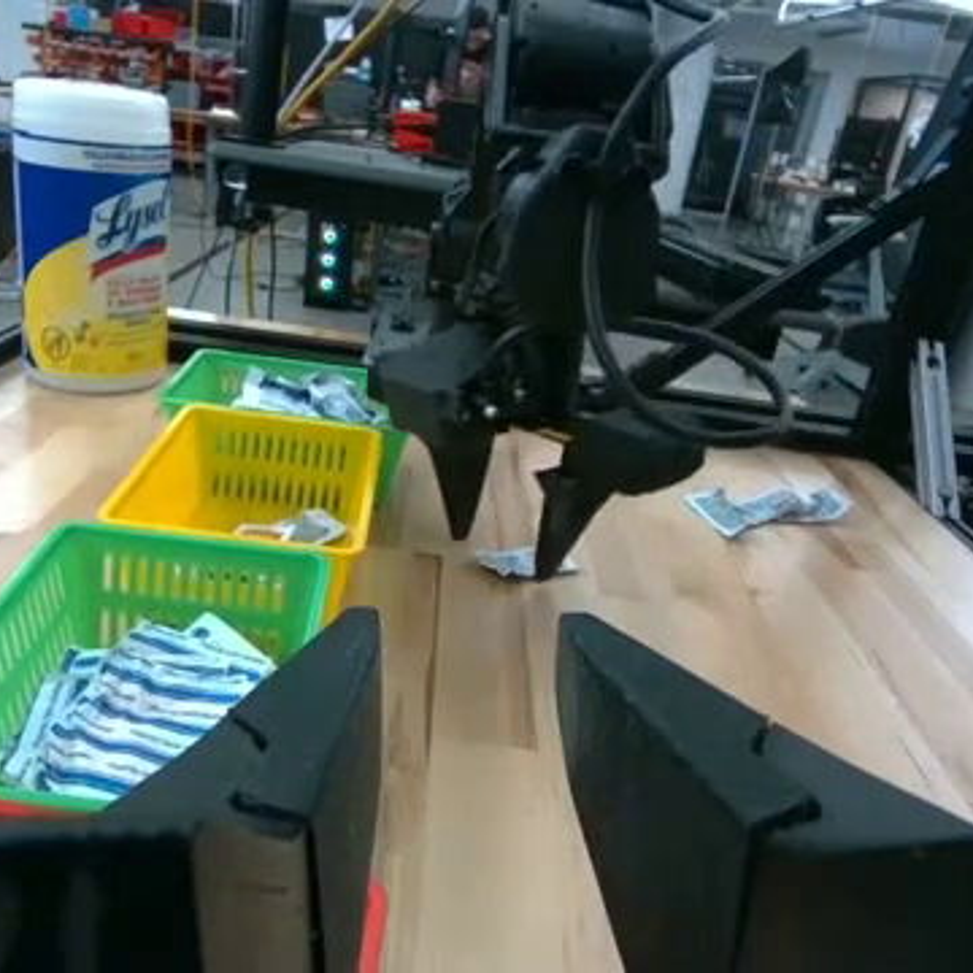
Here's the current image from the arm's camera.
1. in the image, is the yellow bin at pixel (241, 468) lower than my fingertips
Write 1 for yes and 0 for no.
0
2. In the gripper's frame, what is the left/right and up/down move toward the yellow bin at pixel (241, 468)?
0.103 m left and 0.107 m down
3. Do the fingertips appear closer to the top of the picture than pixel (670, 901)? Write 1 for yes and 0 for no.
1
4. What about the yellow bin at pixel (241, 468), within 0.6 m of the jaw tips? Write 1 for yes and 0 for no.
1
